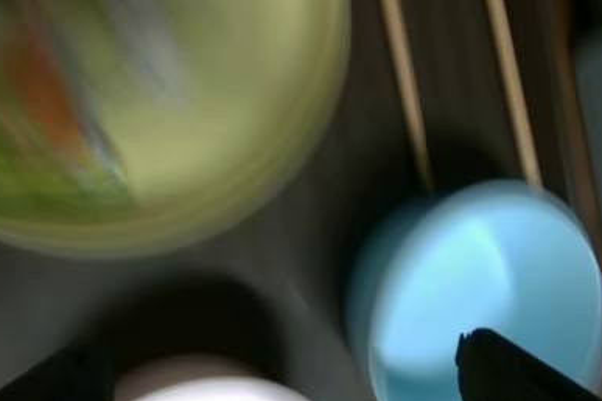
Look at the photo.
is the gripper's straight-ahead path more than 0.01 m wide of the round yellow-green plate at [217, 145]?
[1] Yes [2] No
[1]
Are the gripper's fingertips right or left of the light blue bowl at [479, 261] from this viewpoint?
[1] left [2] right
[1]
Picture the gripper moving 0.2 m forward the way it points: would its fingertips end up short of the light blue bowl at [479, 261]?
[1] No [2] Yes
[1]
